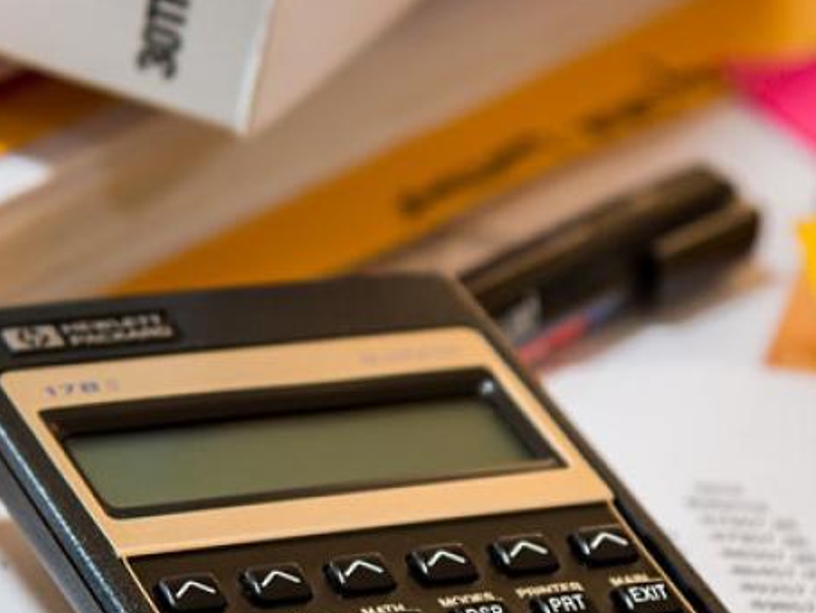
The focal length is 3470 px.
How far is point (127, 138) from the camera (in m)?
0.54
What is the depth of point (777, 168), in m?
0.62
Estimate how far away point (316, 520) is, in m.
0.47
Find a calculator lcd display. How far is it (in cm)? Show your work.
Position in the image: (304, 453)
Edge pixels: (81, 470), (534, 440)
Size in the image = √((534 − 81)² + (470 − 440)²) = 454 px
Real size ≈ 6.4 cm
Depth = focal length × real size / size in the image = 3470 × 6.4 / 454 = 48.9 cm
